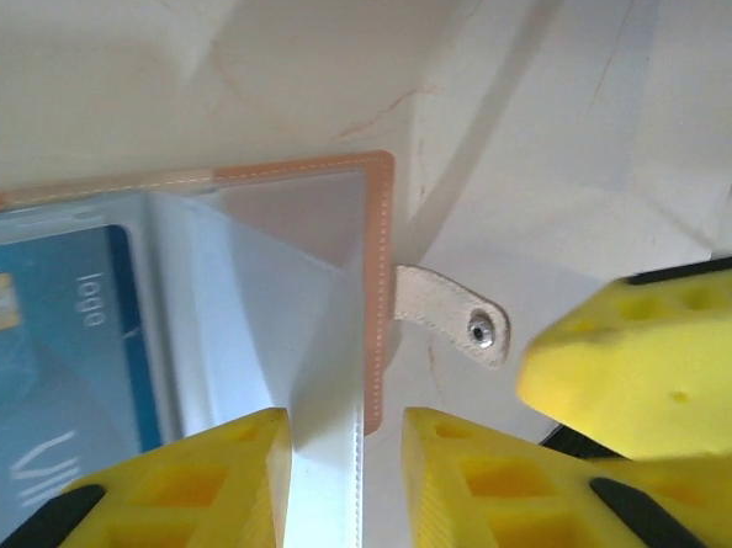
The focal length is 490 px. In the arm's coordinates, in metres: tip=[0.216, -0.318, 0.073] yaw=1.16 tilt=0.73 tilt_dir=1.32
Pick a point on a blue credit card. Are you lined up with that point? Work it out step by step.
Blue credit card: pixel (43, 365)
Spot straight below the gripper: (255, 363)
Offset right in the image ≈ -0.042 m
Offset up in the image ≈ 0.011 m
Image right, in the arm's axes = (cos(yaw), sin(yaw)) = (cos(1.16), sin(1.16)) = (0.399, 0.917)
Image up, in the arm's axes = (-sin(yaw), cos(yaw)) = (-0.917, 0.399)
Move = offset right · image right + offset up · image up = -0.042 · (0.399, 0.917) + 0.011 · (-0.917, 0.399) = (-0.027, -0.034) m
Goal = tip + move = (0.216, -0.318) + (-0.027, -0.034) = (0.189, -0.352) m
Length of the move = √((-0.027)² + (-0.034)²) = 0.043 m
Lined up (within 0.02 m)? 0.043 ≥ 0.02, so no
